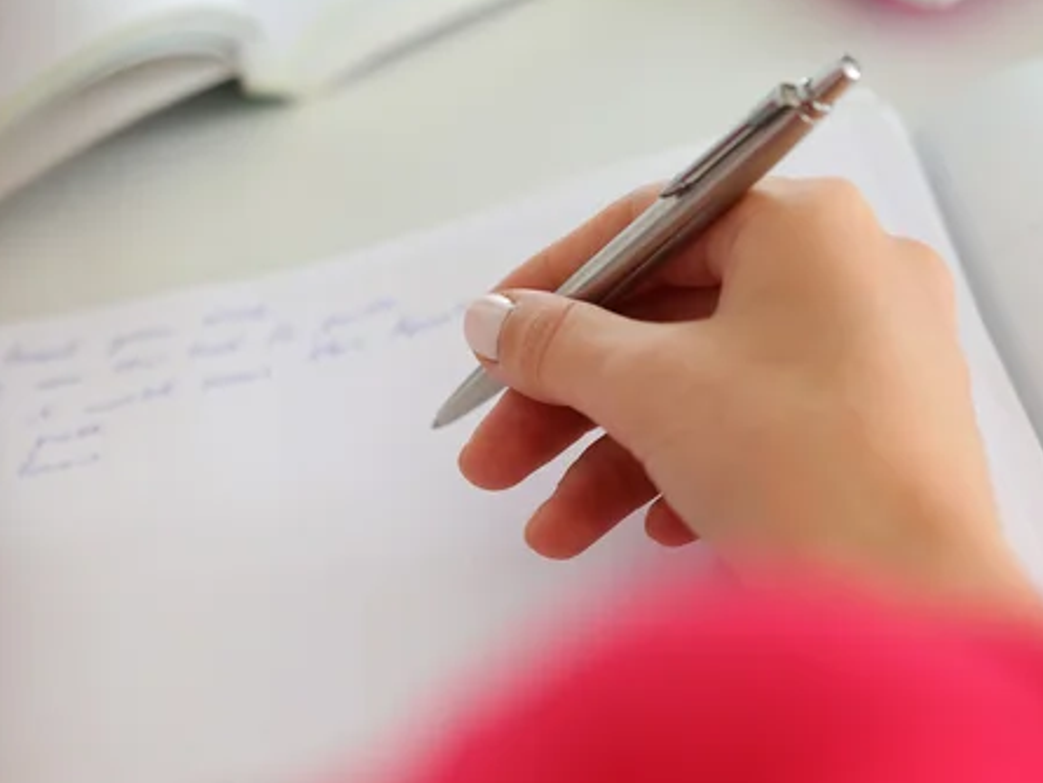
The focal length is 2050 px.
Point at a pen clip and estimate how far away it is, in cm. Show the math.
Location: (739, 137)
Opposite edges: (662, 198), (802, 87)
Apparent size = √((802 - 662)² + (198 - 87)²) = 179 px
Actual size ≈ 3.9 cm
Distance from the camera = focal length × actual size / apparent size = 2050 × 3.9 / 179 = 44.7 cm
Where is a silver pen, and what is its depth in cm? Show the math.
Location: (690, 202)
Opposite edges: (437, 427), (854, 62)
Apparent size = √((854 - 437)² + (427 - 62)²) = 554 px
Actual size ≈ 12.7 cm
Distance from the camera = focal length × actual size / apparent size = 2050 × 12.7 / 554 = 47.0 cm
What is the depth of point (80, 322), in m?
0.554
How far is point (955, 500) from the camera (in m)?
0.427
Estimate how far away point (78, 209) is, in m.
0.589
